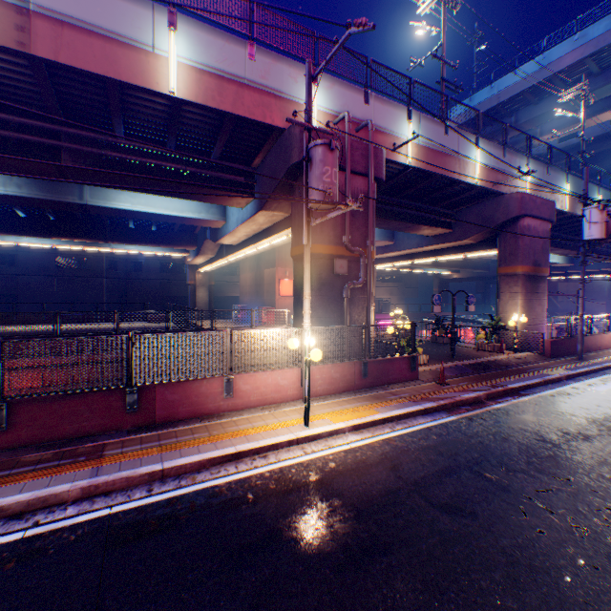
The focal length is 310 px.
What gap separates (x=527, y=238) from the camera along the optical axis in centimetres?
1772

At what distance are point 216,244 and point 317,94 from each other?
17.0m

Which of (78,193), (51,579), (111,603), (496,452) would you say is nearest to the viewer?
(111,603)

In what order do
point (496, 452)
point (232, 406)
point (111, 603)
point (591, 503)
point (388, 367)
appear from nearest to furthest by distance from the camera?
point (111, 603)
point (591, 503)
point (496, 452)
point (232, 406)
point (388, 367)

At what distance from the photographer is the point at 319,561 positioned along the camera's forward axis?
12.8ft

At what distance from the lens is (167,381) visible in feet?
24.1

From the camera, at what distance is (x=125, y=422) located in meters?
7.15

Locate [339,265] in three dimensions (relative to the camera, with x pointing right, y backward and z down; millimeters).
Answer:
(1271, -11453, -1485)

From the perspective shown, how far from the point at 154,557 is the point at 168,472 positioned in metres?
1.82

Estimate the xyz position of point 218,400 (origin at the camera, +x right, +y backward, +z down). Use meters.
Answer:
(-2.33, -8.15, 2.53)

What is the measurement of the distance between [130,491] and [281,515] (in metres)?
2.68

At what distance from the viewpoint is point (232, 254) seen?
23344mm

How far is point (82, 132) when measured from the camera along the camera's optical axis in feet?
35.7

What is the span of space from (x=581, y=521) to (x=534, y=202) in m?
18.5

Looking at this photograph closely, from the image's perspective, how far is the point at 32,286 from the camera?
39.5m

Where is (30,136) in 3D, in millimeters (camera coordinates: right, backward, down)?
(-9227, -10234, -5677)

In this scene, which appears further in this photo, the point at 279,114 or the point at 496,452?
the point at 279,114

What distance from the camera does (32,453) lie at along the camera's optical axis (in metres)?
6.07

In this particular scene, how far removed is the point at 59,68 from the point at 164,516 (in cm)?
1128

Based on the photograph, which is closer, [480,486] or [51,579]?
[51,579]

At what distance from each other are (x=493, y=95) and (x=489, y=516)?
1705 inches

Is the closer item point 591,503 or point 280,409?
point 591,503

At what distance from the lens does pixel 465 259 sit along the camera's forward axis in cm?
4600
